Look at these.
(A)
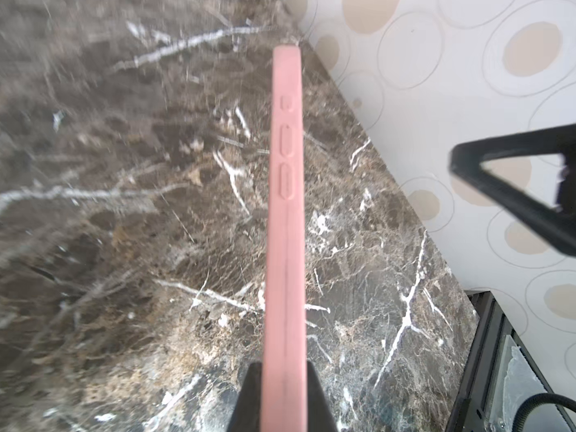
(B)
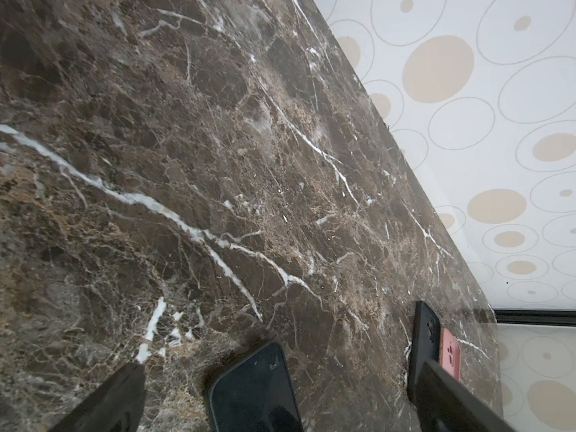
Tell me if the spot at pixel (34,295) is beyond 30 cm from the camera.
no
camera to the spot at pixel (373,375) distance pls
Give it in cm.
About 34 cm from the camera.
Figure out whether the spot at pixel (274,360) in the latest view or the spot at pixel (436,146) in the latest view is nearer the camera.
The spot at pixel (274,360) in the latest view is nearer the lens.
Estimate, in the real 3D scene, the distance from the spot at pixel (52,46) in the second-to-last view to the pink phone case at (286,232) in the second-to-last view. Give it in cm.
29 cm
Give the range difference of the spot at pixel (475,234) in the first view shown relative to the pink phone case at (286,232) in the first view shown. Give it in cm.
Just about 41 cm.
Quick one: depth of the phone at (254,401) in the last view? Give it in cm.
The depth is 21 cm.
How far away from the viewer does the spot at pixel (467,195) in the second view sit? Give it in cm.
It's 63 cm away.
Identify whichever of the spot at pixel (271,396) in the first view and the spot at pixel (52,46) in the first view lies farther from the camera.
I'd go with the spot at pixel (52,46) in the first view.
